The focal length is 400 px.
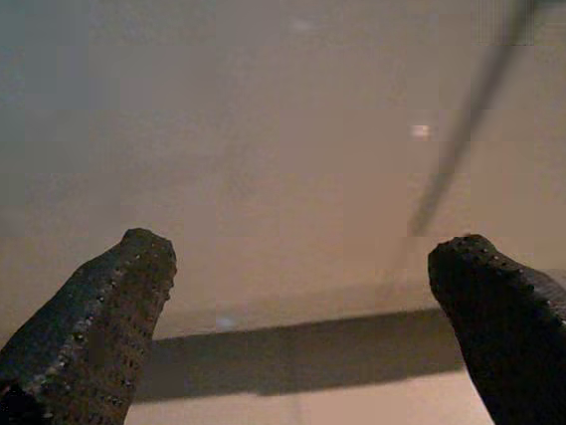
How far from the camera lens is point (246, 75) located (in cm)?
27.7

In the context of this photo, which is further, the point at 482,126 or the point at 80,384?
the point at 482,126

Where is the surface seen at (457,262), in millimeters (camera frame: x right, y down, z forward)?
(39, 11, 91)

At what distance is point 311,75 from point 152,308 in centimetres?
23.5

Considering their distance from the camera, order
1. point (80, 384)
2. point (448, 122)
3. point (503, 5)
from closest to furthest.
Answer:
point (80, 384) < point (503, 5) < point (448, 122)

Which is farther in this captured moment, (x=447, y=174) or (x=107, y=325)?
(x=447, y=174)

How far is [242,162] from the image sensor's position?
0.352 meters

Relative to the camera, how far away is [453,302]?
0.093m

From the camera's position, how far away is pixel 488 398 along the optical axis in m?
0.080

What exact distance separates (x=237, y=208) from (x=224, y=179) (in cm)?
4.9

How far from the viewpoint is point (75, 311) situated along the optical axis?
0.213 feet

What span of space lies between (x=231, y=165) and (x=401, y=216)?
0.210 m

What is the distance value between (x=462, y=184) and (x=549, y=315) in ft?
1.244

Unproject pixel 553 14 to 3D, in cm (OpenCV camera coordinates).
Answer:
(17.4, -12.8, 26.4)

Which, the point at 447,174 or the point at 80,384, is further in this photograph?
the point at 447,174

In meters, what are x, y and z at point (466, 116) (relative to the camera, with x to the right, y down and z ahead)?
(0.151, -0.079, 0.335)

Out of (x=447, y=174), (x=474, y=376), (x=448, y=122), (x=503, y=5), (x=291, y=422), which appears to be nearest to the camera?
(x=474, y=376)

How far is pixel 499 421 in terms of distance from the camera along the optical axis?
0.076m

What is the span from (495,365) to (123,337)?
0.230 feet

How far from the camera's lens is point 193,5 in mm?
233

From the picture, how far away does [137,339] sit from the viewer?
7.8cm

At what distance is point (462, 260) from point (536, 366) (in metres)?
0.027

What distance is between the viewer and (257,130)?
322 millimetres
